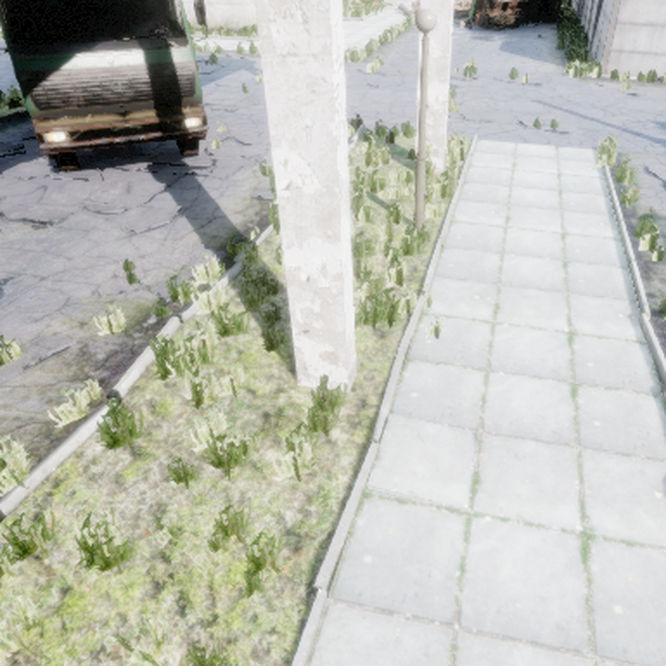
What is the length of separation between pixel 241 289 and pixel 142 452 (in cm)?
300

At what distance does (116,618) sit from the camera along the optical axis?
15.0ft

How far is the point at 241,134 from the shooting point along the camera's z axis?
14204 mm

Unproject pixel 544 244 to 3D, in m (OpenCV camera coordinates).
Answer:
(3.59, -1.50, 8.87)

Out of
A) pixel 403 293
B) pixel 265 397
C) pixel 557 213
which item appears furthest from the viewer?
pixel 557 213

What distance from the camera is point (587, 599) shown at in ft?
14.0

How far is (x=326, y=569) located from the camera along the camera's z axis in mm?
4543

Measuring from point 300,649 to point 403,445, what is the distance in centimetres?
205

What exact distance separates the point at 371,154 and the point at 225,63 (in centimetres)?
1262

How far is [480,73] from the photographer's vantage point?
19859 mm

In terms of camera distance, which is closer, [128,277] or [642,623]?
[642,623]

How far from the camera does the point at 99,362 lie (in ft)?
23.2

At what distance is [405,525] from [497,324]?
3.26 metres

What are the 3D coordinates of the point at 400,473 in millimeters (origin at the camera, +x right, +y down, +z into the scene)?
(670, 1316, 5314)

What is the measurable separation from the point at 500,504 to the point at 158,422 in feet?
11.8

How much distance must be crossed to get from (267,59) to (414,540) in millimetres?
4164

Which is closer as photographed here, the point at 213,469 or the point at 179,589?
the point at 179,589

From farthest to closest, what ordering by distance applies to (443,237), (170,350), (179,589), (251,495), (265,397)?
(443,237), (170,350), (265,397), (251,495), (179,589)

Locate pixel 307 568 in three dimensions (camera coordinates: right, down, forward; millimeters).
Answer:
(-171, 1896, 4729)

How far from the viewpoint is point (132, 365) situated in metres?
6.75

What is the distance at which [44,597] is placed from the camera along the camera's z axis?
478cm

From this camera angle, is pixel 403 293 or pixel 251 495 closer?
pixel 251 495

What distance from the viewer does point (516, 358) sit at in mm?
6594
